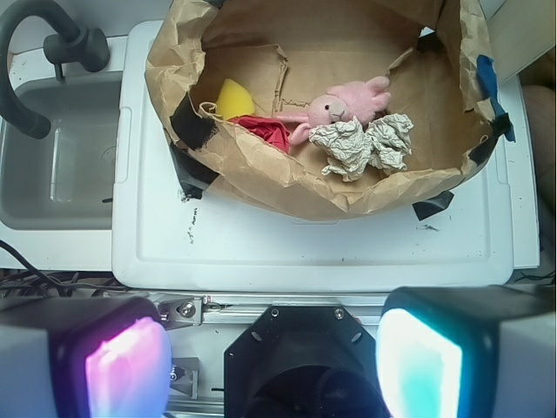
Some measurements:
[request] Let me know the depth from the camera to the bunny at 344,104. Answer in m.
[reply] 0.264 m.
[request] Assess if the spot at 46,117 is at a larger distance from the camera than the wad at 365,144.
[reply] Yes.
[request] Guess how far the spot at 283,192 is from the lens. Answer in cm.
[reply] 17.9 cm.
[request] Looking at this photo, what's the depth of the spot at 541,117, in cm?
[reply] 40.3 cm.
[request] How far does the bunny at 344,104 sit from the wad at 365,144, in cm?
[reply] 4.4 cm.
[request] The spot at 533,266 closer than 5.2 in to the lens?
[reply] No.
